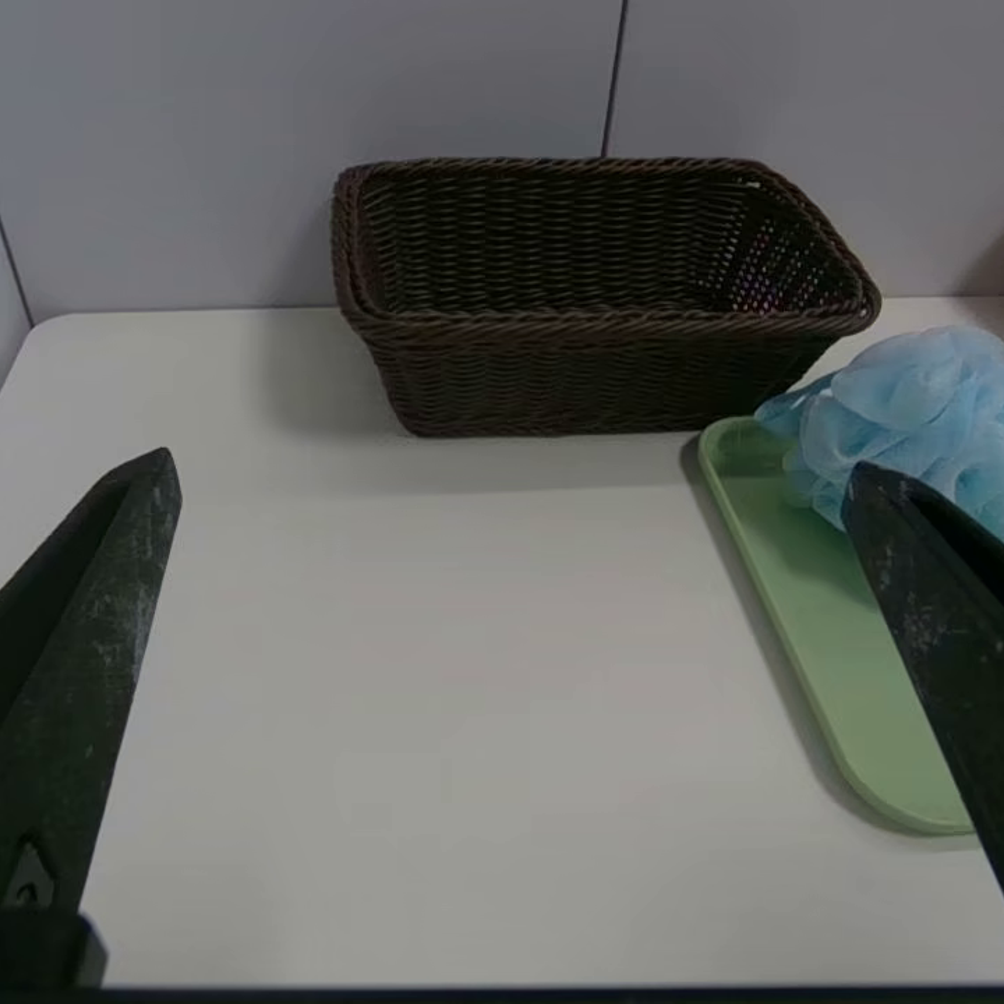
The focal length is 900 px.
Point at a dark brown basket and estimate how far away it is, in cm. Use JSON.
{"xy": [573, 329], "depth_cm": 45.0}
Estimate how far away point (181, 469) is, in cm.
52.0
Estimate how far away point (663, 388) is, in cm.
51.2
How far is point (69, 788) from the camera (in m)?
0.085
